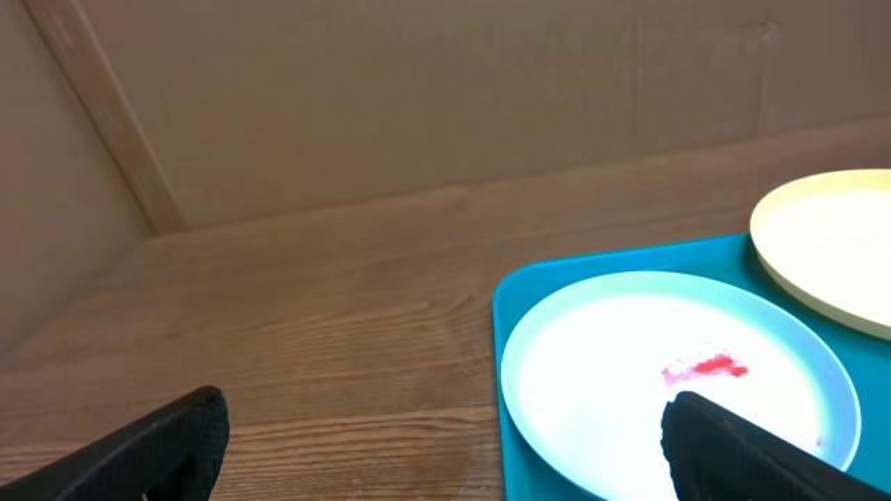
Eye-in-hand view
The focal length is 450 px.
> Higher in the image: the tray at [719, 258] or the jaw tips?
the tray at [719, 258]
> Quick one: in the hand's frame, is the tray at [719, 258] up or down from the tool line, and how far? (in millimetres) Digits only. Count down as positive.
95
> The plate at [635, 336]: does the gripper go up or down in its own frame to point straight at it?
down
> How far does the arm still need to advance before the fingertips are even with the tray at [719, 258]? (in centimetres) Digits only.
26.0
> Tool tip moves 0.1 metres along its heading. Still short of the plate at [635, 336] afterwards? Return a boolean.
true
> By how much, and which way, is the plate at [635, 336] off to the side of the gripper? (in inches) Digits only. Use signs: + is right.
5.2
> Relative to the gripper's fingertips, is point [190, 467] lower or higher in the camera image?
lower
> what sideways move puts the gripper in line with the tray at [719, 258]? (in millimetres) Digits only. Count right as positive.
225
